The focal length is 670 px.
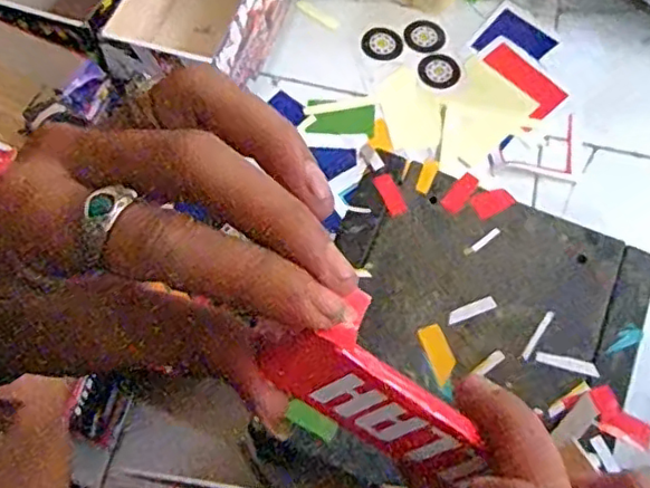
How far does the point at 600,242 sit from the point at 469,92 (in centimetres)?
36.0

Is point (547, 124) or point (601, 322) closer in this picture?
point (601, 322)

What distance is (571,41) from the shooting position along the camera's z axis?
933 millimetres

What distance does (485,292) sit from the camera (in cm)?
57.6

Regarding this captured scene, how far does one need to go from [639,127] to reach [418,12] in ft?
1.10

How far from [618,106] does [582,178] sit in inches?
5.00

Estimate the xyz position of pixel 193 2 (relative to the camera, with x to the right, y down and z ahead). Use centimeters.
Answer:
(-18.1, -33.2, 92.6)

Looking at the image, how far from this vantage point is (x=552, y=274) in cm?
58.0

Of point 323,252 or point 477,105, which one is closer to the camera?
point 323,252

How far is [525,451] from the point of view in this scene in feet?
0.59

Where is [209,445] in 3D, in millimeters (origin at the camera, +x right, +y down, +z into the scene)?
(-121, 211, 706)

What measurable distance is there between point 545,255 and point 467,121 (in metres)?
0.33

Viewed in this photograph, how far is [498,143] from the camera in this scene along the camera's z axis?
0.86 meters

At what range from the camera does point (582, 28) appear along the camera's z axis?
3.094 feet

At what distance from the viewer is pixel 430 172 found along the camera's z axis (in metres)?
0.62

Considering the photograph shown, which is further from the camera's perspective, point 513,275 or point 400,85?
point 400,85

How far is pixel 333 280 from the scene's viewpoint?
17.7 cm

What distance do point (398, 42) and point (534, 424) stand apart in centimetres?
80.5

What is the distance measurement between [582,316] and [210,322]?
460mm

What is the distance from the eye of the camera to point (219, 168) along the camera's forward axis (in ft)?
0.59

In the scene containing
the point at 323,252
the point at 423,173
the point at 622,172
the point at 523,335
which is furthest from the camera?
the point at 622,172

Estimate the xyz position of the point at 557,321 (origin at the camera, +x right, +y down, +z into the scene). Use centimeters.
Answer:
(19.5, 6.5, 56.3)

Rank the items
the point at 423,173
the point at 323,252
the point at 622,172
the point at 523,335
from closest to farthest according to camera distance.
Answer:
the point at 323,252, the point at 523,335, the point at 423,173, the point at 622,172
